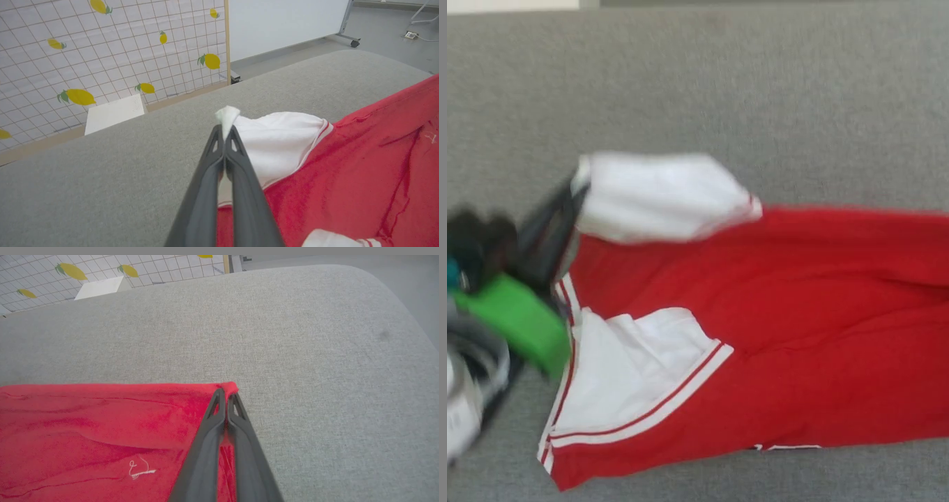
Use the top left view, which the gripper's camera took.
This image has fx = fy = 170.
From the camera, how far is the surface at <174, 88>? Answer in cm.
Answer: 84.9 cm
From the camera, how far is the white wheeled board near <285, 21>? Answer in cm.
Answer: 111.2 cm
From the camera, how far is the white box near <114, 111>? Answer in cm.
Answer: 70.6 cm
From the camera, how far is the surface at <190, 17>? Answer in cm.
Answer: 68.2 cm
